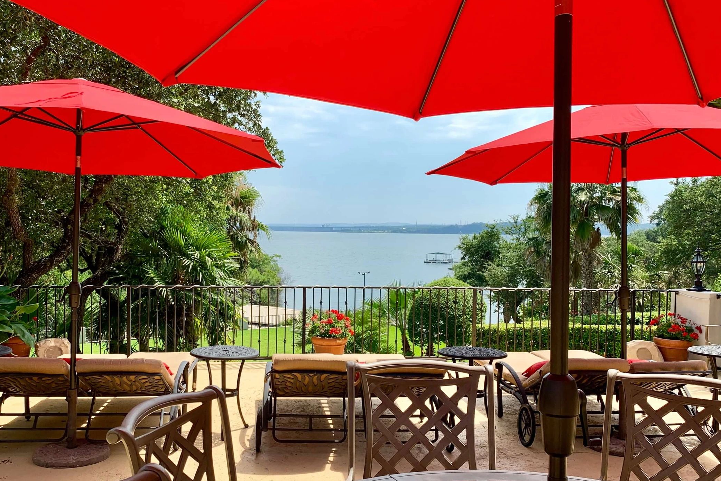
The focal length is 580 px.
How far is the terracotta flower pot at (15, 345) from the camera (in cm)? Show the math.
Edge pixels: (8, 338), (28, 357)
Real size: about 28.9 cm
Size in pixels = sqrt((28 - 8)^2 + (357 - 338)^2) = 28 px
Distance from the camera = focal length * real size / size in pixels = 580 * 28.9 / 28 = 598.6 cm
